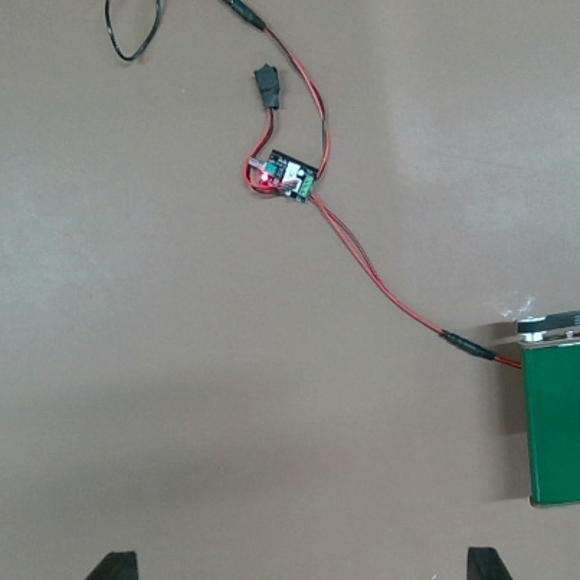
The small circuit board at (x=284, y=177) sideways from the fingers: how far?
4.6 centimetres left

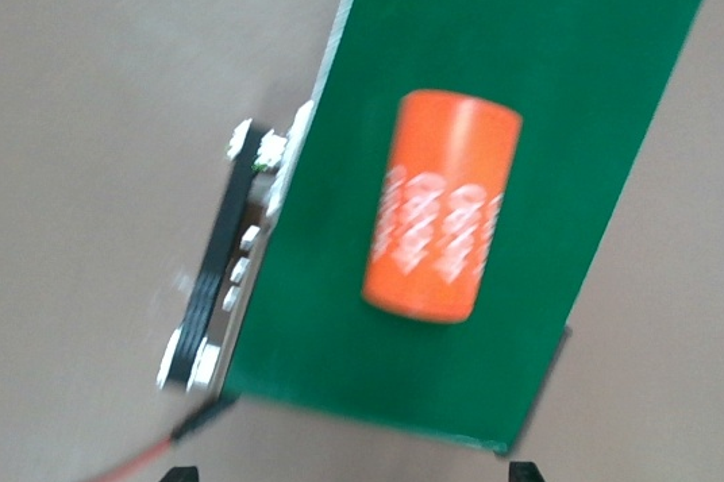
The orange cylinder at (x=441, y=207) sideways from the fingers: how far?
3.0 centimetres right

